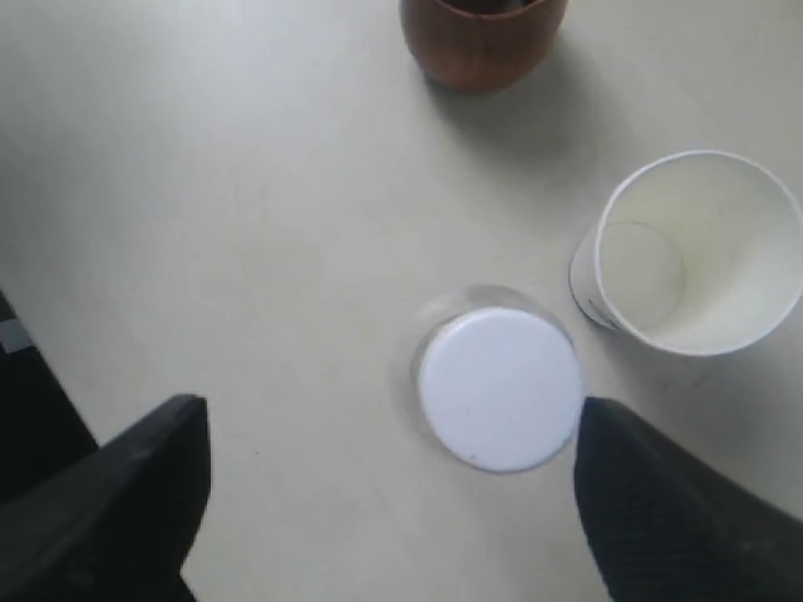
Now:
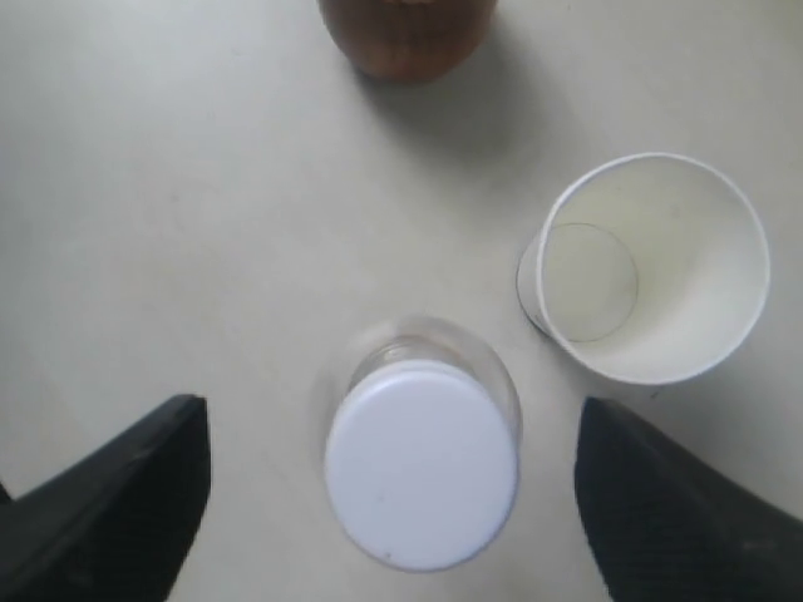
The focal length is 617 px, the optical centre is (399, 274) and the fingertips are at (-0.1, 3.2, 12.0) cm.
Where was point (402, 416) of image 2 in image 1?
[484, 347]
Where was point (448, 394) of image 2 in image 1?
[523, 328]
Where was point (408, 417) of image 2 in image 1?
[489, 347]
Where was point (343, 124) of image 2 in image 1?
[414, 129]
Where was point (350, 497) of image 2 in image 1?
[443, 409]
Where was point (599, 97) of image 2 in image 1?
[652, 106]
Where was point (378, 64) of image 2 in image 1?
[452, 73]
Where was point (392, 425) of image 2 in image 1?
[475, 354]
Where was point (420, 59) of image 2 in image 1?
[491, 69]
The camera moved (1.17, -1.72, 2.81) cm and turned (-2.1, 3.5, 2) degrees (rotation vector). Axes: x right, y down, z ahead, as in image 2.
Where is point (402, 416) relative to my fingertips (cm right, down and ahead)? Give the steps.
Match in image 1: (484, 347)
Lens distortion: small
With the camera's turn undone = (484, 347) rotated by (2.1, -3.5, -2) degrees = (448, 321)
Parallax in y = 321 − 416 = -95 px
Pixels from centre = 321 − 274 = 47 px
Depth = (focal length × move down − pixels from centre × move ahead) / parallax = (617 × (-1.72) − 47 × 2.81) / (-95) = (-1061.24 − 132.07) / (-95) = -1193.31 / (-95) = 12.6 cm
Right of the camera = (x − centre x) × depth / focal length = (402 − 399) × 12.6 / 617 = 0.1 cm
Down from the camera = (y − centre y) × depth / focal length = (416 − 274) × 12.6 / 617 = 2.9 cm
Offset = (right, down, depth) − fingertips = (0.1, 2.9, 12.6) − (-0.1, 3.2, 12.0) = (0.2, -0.3, 0.6) cm
Would the fingertips close on that exact spot? maybe
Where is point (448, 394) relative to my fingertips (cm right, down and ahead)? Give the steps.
Match in image 1: (523, 328)
Lens distortion: small
With the camera's turn undone = (523, 328) rotated by (2.1, -3.5, -2) degrees = (485, 301)
Parallax in y = 301 − 394 = -93 px
Pixels from centre = 301 − 274 = 27 px
Depth = (focal length × move down − pixels from centre × move ahead) / parallax = (617 × (-1.72) − 27 × 2.81) / (-93) = (-1061.24 − 75.87) / (-93) = -1137.11 / (-93) = 12.2 cm
Right of the camera = (x − centre x) × depth / focal length = (448 − 399) × 12.2 / 617 = 1.0 cm
Down from the camera = (y − centre y) × depth / focal length = (394 − 274) × 12.2 / 617 = 2.4 cm
Offset = (right, down, depth) − fingertips = (1.0, 2.4, 12.2) − (-0.1, 3.2, 12.0) = (1.1, -0.8, 0.2) cm
Would the fingertips close on that exact spot? maybe
